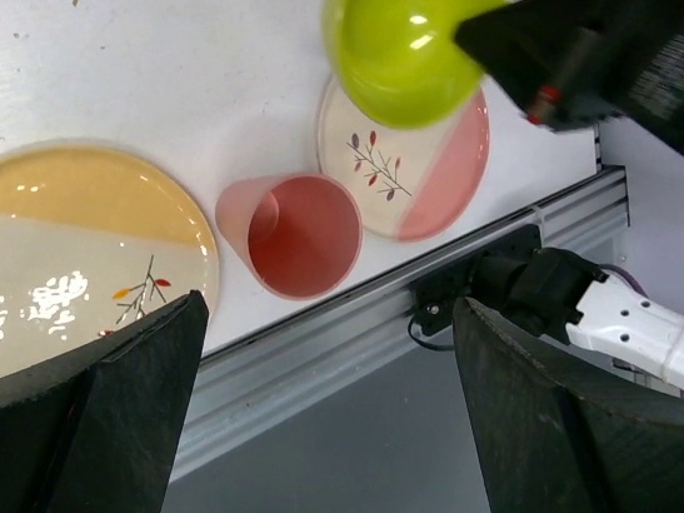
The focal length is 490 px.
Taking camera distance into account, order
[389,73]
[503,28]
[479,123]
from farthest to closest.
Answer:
[479,123], [389,73], [503,28]

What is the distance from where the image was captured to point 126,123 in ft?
1.24

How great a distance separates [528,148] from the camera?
1.943ft

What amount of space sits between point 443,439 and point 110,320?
42.1cm

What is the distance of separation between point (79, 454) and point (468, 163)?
1.679 feet

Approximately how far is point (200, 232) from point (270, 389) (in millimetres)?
175

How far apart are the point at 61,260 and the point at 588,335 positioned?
0.44m

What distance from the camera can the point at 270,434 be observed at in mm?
496

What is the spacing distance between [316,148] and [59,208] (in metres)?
0.22

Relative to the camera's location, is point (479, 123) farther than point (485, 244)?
No

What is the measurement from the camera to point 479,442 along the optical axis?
122 mm

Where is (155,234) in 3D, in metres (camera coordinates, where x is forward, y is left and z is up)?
(0.401, 0.152, 0.018)

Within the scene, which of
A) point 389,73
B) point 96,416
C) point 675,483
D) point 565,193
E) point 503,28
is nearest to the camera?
point 675,483

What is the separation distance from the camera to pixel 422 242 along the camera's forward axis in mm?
540

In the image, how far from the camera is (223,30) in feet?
1.31

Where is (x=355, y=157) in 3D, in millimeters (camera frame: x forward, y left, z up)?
(472, -13, 96)

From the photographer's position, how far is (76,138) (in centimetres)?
36.5

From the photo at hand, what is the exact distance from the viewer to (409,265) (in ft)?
1.77

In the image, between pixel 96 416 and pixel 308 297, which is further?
pixel 308 297

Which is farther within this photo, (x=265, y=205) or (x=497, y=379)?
(x=265, y=205)

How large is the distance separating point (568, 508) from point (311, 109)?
1.371 ft

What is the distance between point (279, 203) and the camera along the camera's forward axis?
0.43 metres

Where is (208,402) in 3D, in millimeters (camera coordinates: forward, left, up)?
(457, 124, -135)
